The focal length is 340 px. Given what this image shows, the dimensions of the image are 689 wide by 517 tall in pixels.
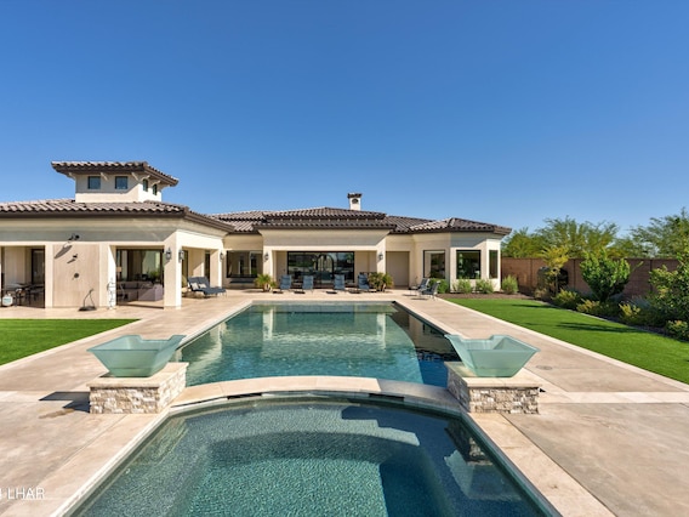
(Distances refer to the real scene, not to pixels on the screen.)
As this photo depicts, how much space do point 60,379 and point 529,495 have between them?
8.36 metres

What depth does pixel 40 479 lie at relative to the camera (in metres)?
3.70

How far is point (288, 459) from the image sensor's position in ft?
14.9

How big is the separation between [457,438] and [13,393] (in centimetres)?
762

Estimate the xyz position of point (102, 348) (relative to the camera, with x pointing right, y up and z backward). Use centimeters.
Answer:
(-386, -144, -551)

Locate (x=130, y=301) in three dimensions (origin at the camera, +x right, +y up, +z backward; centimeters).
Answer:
(-1179, -238, -1901)

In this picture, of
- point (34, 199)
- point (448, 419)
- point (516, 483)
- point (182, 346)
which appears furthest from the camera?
point (34, 199)

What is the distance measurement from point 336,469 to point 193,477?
1741 mm

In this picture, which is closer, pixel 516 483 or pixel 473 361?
pixel 516 483

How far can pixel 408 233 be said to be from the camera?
83.9 feet

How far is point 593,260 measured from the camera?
53.2 feet

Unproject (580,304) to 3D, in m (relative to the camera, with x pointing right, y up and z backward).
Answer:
(11.64, -2.25, -16.85)

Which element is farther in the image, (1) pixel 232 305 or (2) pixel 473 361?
(1) pixel 232 305

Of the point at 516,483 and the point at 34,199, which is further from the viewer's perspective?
the point at 34,199

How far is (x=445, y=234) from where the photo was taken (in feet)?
76.4

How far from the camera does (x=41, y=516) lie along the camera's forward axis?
123 inches

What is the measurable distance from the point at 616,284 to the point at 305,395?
53.1 ft

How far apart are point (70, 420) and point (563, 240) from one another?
39727 mm

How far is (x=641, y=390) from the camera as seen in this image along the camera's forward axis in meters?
6.39

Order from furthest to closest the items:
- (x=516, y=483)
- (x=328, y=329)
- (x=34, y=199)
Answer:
(x=34, y=199) → (x=328, y=329) → (x=516, y=483)

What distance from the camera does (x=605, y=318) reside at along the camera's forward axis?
47.6 feet

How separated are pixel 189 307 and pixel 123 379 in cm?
1170

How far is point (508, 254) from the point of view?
38274 millimetres
